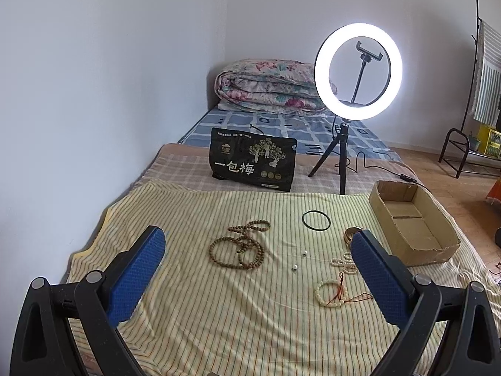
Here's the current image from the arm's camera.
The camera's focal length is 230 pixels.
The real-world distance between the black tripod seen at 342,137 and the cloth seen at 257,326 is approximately 0.509 meters.
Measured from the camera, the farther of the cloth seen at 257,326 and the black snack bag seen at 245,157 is the black snack bag.
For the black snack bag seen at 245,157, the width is 0.138 meters.
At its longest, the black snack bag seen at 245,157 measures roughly 0.236 meters.
